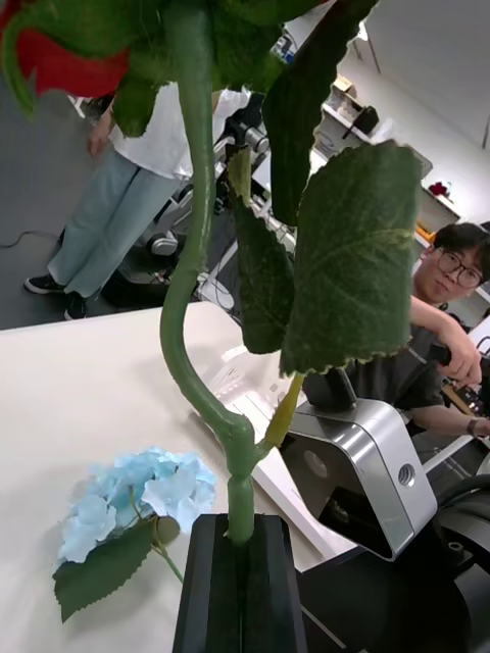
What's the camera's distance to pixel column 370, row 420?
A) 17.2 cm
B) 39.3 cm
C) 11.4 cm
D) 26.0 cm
C)
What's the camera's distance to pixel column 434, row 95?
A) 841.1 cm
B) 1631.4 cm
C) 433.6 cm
C)
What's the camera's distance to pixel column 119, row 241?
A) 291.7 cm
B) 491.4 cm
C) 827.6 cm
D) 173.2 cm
D)
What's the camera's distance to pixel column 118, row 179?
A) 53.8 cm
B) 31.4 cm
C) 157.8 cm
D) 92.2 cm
C)
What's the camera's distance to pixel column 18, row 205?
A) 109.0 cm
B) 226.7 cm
B)
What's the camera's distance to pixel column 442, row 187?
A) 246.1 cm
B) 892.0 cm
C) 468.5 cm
C)
